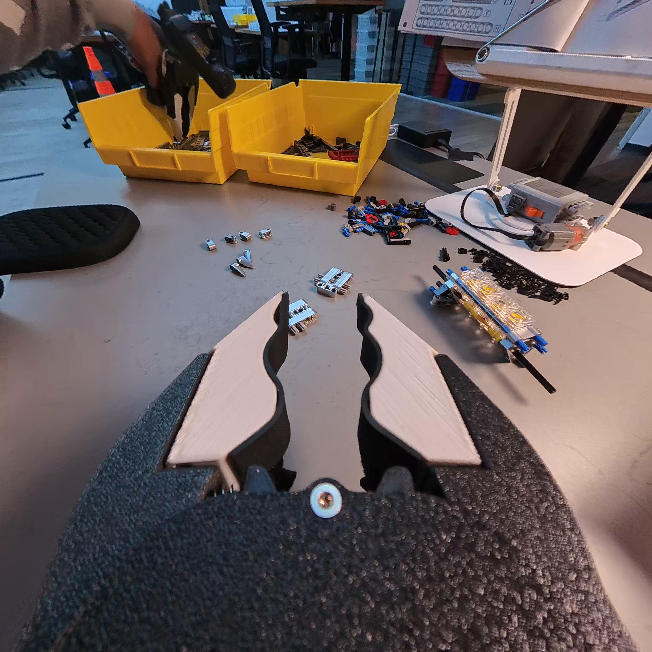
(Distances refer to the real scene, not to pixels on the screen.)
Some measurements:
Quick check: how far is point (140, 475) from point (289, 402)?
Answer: approximately 14.5 cm
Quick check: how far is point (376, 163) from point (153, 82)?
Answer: approximately 41.1 cm
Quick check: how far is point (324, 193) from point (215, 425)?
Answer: approximately 44.1 cm
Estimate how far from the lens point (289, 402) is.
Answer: approximately 20.1 cm
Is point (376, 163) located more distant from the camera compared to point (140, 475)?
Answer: yes
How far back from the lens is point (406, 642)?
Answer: approximately 3.7 cm
